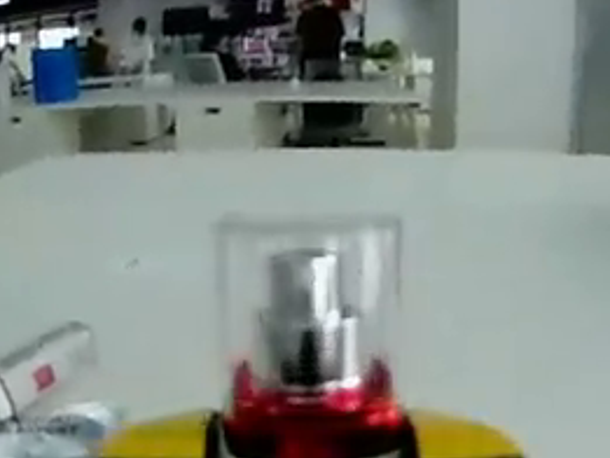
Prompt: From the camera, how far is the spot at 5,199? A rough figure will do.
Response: roughly 713 millimetres

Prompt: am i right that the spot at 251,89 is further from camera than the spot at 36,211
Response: yes

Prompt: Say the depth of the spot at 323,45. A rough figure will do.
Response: roughly 3908 millimetres

